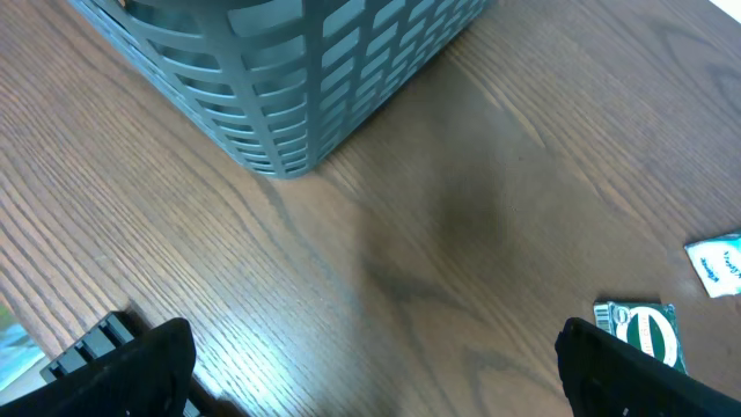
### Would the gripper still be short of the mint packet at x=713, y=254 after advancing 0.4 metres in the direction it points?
No

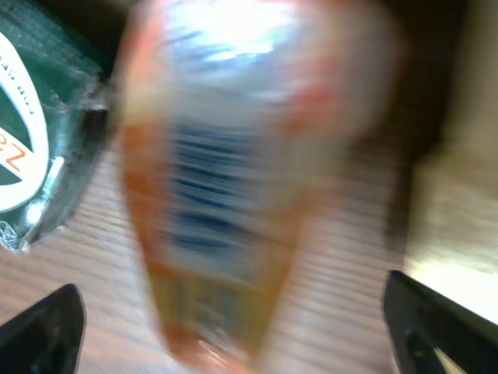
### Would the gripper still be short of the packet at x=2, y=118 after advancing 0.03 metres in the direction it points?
No

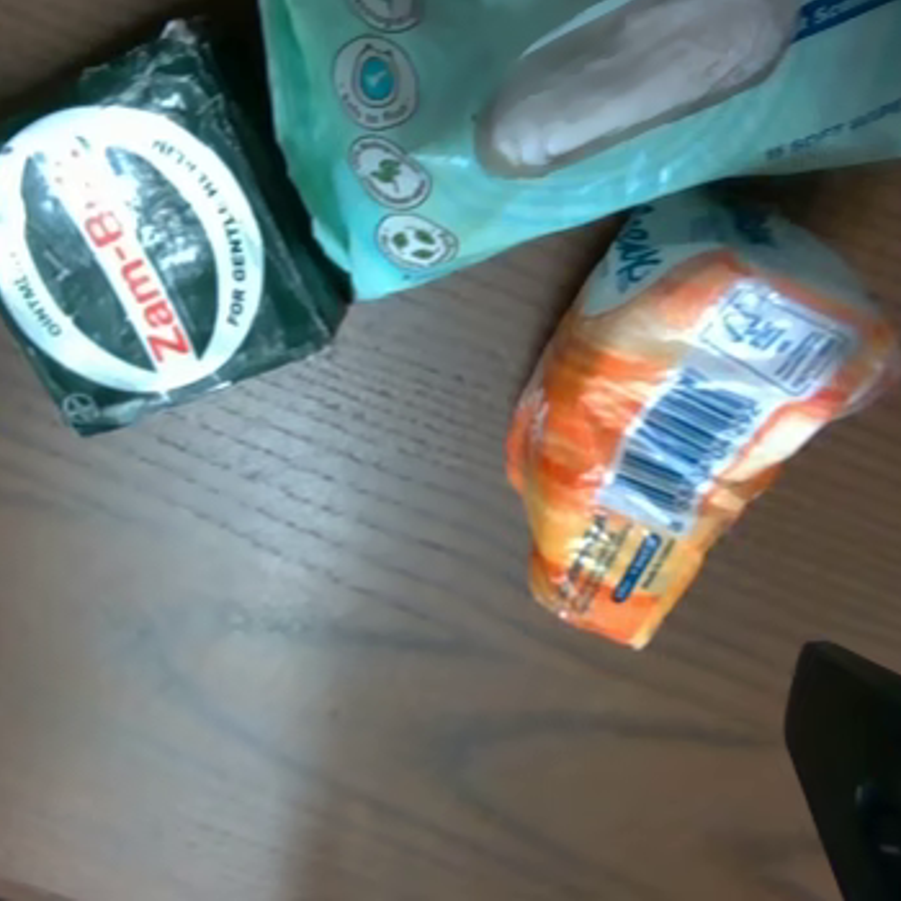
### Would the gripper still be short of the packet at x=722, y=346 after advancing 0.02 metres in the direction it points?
Yes

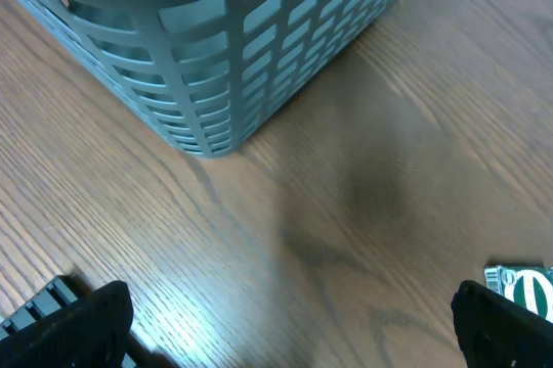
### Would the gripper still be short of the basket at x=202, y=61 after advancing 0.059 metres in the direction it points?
Yes

